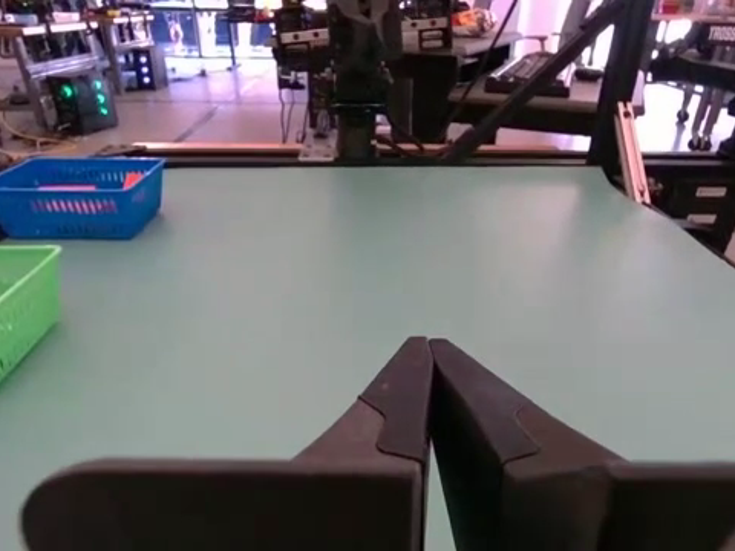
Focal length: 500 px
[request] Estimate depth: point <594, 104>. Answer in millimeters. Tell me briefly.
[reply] The range from the camera to point <594, 104> is 874 millimeters.
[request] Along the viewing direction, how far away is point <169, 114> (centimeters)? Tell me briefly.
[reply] The distance from the camera to point <169, 114> is 425.2 centimeters.
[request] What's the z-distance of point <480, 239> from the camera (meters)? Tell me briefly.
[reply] The estimated depth of point <480, 239> from the camera is 0.527 meters.
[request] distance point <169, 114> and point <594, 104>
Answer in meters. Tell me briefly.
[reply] A string stretched from point <169, 114> to point <594, 104> would measure 4.114 meters.
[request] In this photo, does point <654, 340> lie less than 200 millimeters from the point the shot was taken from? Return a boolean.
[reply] false
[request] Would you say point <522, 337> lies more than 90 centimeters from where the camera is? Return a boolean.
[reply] false
